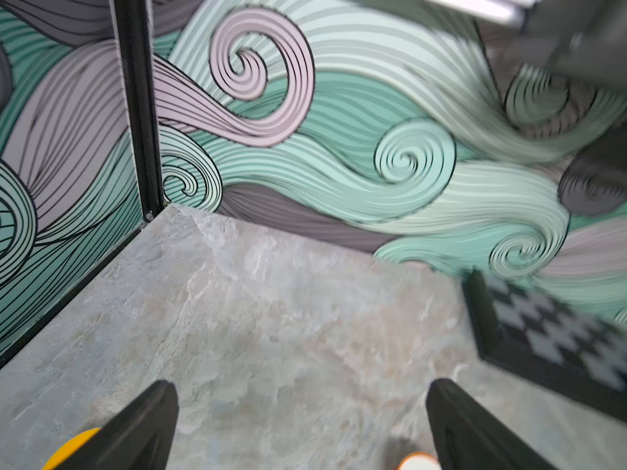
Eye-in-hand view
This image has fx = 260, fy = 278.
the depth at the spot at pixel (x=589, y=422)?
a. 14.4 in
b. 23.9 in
a
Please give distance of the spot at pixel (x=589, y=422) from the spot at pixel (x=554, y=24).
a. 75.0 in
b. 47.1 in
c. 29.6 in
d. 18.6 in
d
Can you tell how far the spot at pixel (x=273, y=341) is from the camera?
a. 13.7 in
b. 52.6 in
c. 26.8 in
a
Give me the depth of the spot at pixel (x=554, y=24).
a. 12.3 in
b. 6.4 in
a
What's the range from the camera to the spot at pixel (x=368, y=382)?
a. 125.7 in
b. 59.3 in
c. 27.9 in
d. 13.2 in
d
